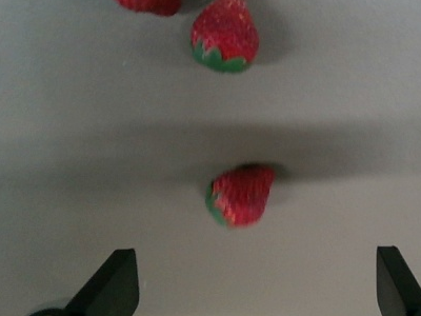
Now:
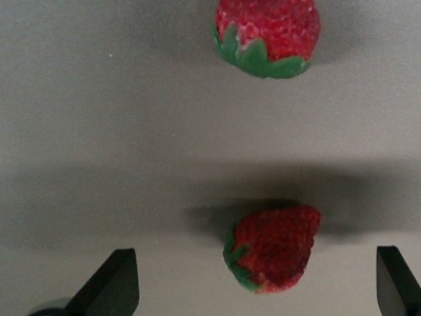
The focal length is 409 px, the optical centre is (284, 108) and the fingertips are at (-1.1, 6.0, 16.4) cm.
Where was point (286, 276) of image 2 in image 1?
[250, 216]
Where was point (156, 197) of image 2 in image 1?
[153, 158]
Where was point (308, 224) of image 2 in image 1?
[265, 177]
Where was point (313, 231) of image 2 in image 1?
[268, 184]
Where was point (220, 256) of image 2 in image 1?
[201, 200]
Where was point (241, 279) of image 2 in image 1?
[216, 216]
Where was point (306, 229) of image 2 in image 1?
[263, 179]
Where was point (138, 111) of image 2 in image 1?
[141, 99]
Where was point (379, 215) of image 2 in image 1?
[335, 162]
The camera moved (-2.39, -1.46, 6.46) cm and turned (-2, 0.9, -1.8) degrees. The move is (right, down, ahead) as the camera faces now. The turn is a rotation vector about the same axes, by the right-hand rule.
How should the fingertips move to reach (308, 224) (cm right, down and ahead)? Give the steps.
Same point in image 1: (265, 177)
Lens distortion: small
Corrected for the turn = (265, 177) rotated by (2, -0.9, 1.8) degrees = (257, 162)
Parallax in y = 162 - 224 = -62 px
Pixels from centre = 162 - 108 = 54 px
Depth = (focal length * move down - pixels from centre * move ahead) / parallax = (409 * (-1.46) - 54 * 6.46) / (-62) = (-597.14 - 348.84) / (-62) = -945.98 / (-62) = 15.3 cm
Right of the camera = (x - centre x) * depth / focal length = (308 - 284) * 15.3 / 409 = 0.9 cm
Down from the camera = (y - centre y) * depth / focal length = (224 - 108) * 15.3 / 409 = 4.3 cm
From the fingertips = (right, down, depth) - fingertips = (0.9, 4.3, 15.3) - (-1.1, 6.0, 16.4) = (2.0, -1.7, -1.1) cm
Between the fingers? maybe
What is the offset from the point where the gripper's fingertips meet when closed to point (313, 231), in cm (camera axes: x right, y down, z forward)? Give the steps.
Same point in image 1: (268, 184)
Lens distortion: small
Corrected for the turn = (268, 184) rotated by (2, -0.9, 1.8) degrees = (260, 169)
Parallax in y = 169 - 231 = -62 px
Pixels from centre = 169 - 108 = 61 px
Depth = (focal length * move down - pixels from centre * move ahead) / parallax = (409 * (-1.46) - 61 * 6.46) / (-62) = (-597.14 - 394.06) / (-62) = -991.2 / (-62) = 16.0 cm
Right of the camera = (x - centre x) * depth / focal length = (313 - 284) * 16.0 / 409 = 1.1 cm
Down from the camera = (y - centre y) * depth / focal length = (231 - 108) * 16.0 / 409 = 4.8 cm
From the fingertips = (right, down, depth) - fingertips = (1.1, 4.8, 16.0) - (-1.1, 6.0, 16.4) = (2.2, -1.2, -0.4) cm
Between the fingers? maybe
